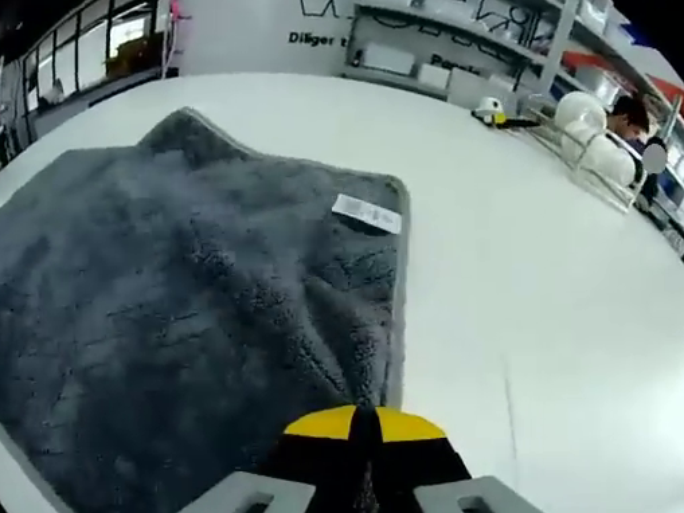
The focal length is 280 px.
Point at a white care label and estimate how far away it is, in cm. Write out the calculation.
Location: (350, 206)
Edges: (336, 201), (401, 225)
Size in pixels = sqrt((401 - 336)**2 + (225 - 201)**2) = 69 px
Real size ~ 5.3 cm
Depth = focal length * real size / size in pixels = 280 * 5.3 / 69 = 21.5 cm
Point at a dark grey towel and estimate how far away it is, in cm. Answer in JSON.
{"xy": [168, 298], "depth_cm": 13.1}
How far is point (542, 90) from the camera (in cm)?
146.6
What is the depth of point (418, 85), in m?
1.816
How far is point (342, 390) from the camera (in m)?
0.119
